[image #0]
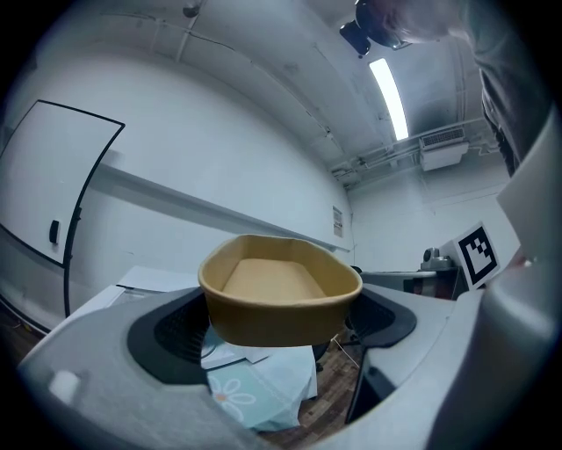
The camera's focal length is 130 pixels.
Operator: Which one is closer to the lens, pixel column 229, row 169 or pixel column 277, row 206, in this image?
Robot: pixel column 229, row 169
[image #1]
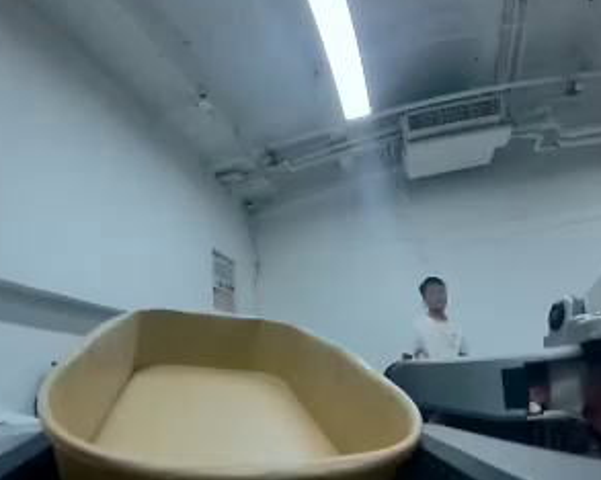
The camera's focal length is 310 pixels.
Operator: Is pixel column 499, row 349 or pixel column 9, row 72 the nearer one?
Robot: pixel column 9, row 72
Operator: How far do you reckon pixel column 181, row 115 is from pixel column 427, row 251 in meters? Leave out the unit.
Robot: 2.65
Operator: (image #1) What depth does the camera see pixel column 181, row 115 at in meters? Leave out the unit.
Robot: 2.40
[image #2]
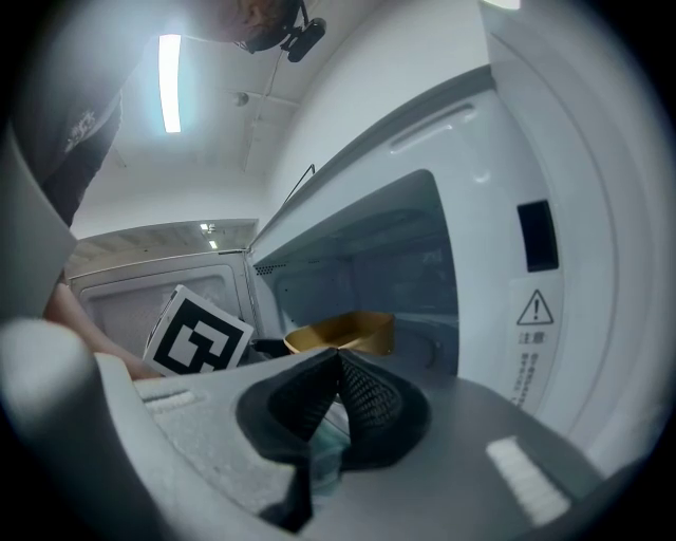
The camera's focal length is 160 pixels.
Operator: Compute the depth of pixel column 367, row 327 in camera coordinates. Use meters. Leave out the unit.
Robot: 0.31
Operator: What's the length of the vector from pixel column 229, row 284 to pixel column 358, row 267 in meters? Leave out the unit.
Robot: 0.31
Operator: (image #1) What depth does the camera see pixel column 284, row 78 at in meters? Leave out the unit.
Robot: 2.41
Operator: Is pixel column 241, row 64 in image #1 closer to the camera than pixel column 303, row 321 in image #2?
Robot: no
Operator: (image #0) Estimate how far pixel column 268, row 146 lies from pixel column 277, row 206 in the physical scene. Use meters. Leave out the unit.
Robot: 0.77
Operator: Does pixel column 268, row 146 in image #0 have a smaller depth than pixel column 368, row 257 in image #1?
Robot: yes
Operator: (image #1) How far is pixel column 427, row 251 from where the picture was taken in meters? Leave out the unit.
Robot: 3.18
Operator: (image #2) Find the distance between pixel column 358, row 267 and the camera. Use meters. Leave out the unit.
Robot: 0.44
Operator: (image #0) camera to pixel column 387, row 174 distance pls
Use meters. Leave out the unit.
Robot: 2.42
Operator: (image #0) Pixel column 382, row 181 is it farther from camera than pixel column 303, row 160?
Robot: yes
